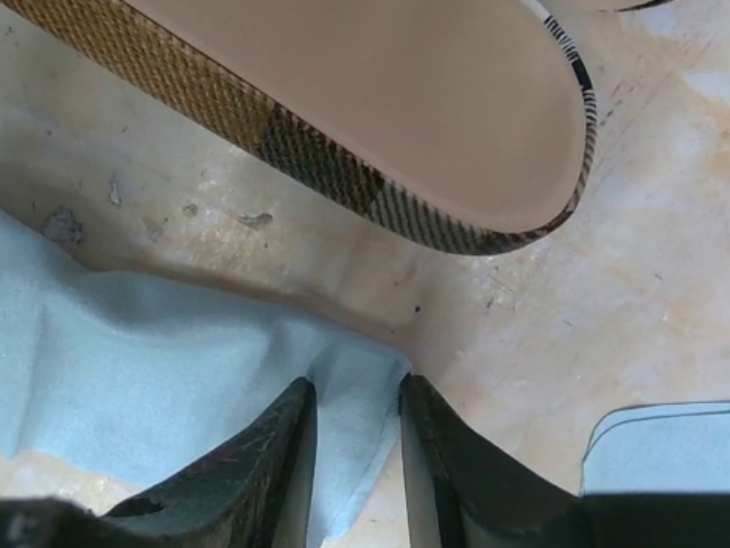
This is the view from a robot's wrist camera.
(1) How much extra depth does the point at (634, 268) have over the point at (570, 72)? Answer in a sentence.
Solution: The gap is 1.2 inches.
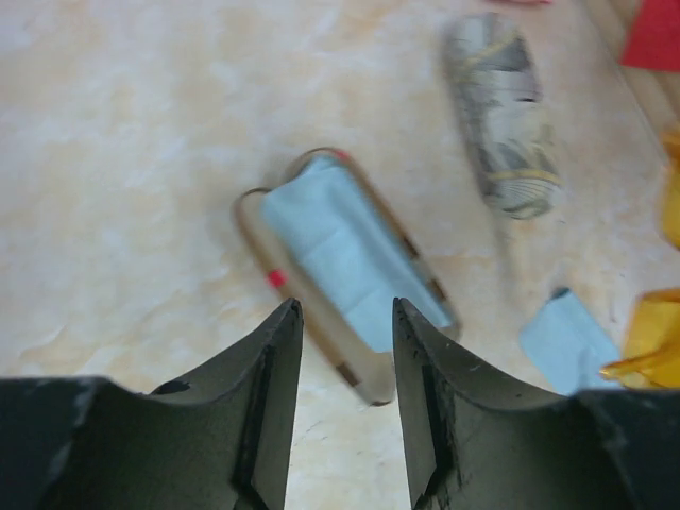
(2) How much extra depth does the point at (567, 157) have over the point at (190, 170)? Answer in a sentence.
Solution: The gap is 3.0 inches.
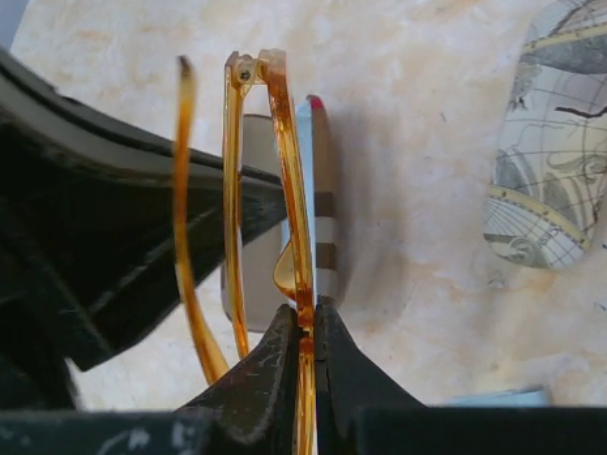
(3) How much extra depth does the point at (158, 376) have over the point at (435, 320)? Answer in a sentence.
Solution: The gap is 4.2 inches.
